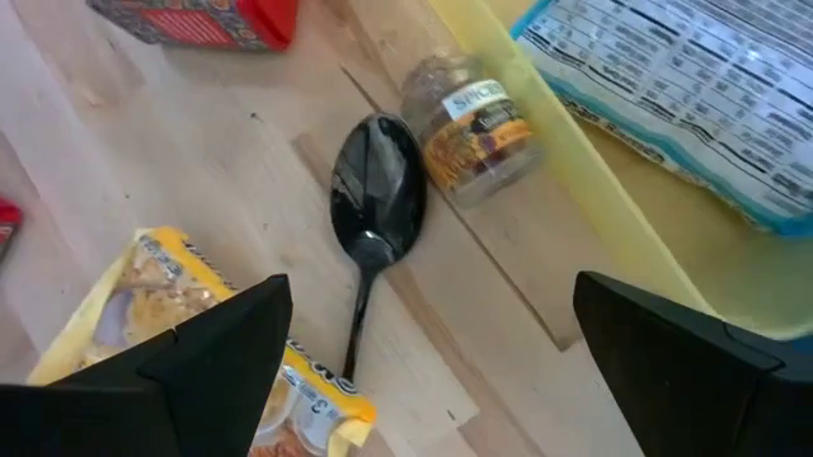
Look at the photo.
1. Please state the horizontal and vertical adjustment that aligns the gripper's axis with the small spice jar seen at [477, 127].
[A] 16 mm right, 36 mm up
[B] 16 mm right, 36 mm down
[A]
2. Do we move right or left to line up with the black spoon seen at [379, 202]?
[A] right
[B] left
[B]
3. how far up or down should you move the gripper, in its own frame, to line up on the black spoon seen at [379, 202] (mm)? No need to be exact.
3 mm up.
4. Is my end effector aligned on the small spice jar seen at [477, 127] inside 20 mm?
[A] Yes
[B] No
[B]
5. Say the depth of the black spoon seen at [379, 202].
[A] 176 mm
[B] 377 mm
[A]
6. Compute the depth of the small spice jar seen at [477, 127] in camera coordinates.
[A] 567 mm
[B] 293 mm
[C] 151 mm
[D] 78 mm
[C]
